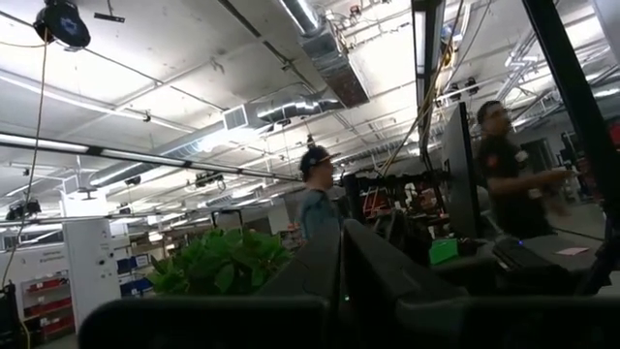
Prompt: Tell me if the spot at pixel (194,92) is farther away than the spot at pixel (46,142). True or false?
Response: true

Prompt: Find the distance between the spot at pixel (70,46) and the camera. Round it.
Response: ~1.5 m

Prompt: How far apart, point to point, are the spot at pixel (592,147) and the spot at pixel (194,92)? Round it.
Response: ~2.7 m

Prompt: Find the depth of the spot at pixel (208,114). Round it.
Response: ~3.1 m

